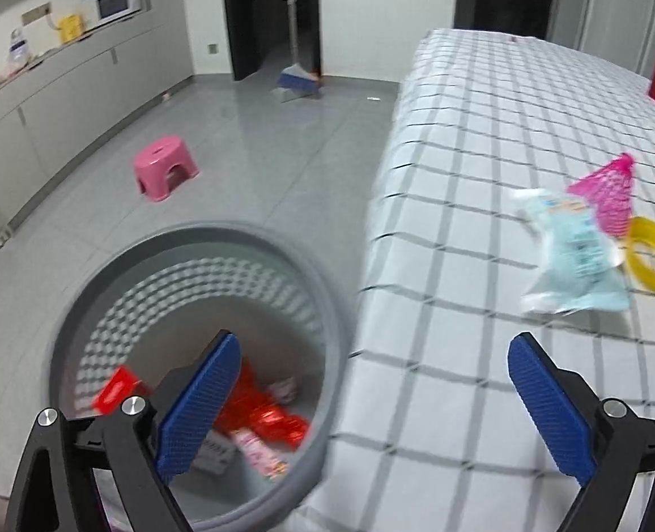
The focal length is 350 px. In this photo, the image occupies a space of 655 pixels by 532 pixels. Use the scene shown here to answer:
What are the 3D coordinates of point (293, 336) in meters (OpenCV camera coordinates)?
(-0.035, 0.072, 0.352)

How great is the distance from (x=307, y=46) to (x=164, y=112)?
1.22 m

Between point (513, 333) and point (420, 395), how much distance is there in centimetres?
7.0

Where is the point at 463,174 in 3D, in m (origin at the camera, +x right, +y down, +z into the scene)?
(0.121, -0.081, 0.287)

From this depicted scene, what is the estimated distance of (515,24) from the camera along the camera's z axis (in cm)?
243.5

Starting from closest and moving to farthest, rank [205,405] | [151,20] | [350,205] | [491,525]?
[205,405] < [491,525] < [350,205] < [151,20]

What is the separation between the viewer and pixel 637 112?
413 mm

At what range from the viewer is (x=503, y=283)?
0.680ft

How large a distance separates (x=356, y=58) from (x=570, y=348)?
2.48 metres

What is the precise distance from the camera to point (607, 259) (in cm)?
16.6

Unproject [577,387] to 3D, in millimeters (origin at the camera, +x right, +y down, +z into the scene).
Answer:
(64, 34, 70)

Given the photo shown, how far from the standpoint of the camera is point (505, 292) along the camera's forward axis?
203mm

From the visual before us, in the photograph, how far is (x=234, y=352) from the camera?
0.362ft

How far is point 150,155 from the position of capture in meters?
1.48

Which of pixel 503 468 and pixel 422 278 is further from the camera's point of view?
pixel 422 278

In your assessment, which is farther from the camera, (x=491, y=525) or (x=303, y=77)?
(x=303, y=77)

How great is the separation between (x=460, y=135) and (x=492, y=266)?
186 millimetres

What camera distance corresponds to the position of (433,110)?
1.240ft

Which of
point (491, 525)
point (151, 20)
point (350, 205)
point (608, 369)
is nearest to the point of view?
point (491, 525)

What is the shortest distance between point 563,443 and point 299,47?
9.538 feet

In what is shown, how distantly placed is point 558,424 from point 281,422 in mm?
369

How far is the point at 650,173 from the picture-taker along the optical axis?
0.930ft
